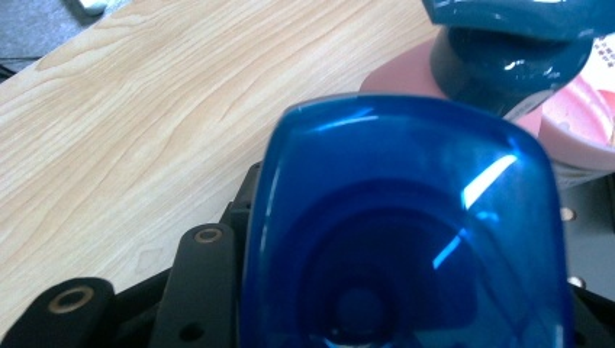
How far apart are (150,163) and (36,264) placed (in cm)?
9.4

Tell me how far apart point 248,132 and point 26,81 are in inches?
7.33

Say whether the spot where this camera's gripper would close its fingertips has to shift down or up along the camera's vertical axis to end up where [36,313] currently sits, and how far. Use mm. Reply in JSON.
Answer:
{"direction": "down", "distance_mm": 17}

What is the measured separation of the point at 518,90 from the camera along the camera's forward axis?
81 millimetres

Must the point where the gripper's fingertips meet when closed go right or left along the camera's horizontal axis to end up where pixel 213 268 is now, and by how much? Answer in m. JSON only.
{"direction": "left", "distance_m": 0.029}

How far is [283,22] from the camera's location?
24.9 cm

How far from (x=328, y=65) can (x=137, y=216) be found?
171 mm

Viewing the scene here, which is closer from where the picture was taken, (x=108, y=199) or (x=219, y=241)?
(x=219, y=241)

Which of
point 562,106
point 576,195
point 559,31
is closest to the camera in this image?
point 559,31

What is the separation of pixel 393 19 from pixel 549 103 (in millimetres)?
145

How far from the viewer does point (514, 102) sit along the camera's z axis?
0.070m

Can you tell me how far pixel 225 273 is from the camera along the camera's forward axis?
2.52 inches

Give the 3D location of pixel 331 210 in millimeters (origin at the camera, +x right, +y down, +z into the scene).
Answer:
(5, 8, 68)

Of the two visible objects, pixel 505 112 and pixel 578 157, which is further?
pixel 578 157

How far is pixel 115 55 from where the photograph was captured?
0.817ft

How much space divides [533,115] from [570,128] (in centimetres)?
5.1

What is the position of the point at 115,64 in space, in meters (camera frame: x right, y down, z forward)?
(-0.152, -0.087, 0.246)

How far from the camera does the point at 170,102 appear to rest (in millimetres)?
233

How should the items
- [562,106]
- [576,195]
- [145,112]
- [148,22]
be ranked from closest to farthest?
[562,106], [576,195], [145,112], [148,22]

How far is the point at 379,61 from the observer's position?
23.4cm

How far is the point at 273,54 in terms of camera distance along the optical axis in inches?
9.49

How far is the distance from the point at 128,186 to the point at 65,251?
5.6 centimetres

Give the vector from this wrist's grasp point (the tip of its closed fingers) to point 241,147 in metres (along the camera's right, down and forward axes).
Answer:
(-0.056, -0.026, 0.106)

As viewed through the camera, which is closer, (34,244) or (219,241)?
(219,241)

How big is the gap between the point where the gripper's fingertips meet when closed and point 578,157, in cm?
11.8

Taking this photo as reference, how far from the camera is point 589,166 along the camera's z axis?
14.6 centimetres

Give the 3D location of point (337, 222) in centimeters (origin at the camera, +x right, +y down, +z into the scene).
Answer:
(0.6, 1.0, 6.7)
